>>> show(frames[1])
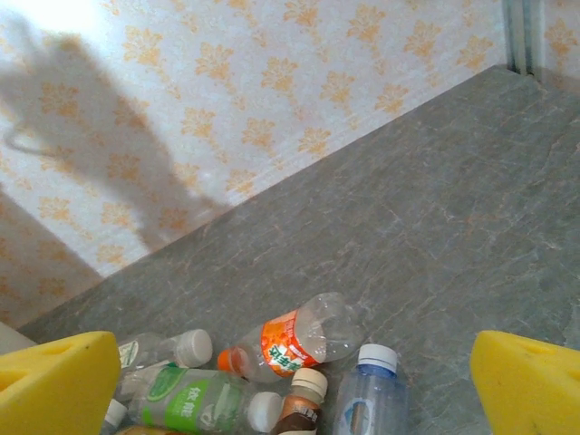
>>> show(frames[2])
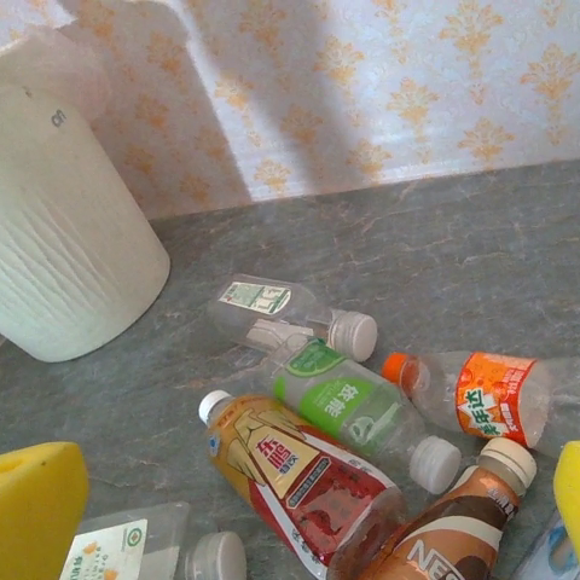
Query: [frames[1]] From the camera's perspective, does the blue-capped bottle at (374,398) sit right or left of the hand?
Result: Right
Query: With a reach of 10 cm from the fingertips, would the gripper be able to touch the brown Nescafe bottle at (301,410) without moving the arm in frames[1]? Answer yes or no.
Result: No
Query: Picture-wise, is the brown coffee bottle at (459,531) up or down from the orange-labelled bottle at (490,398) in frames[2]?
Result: Down
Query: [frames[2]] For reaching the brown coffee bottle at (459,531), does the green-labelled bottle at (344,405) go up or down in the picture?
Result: Down
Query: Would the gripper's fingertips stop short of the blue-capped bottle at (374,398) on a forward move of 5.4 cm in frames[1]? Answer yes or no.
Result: Yes
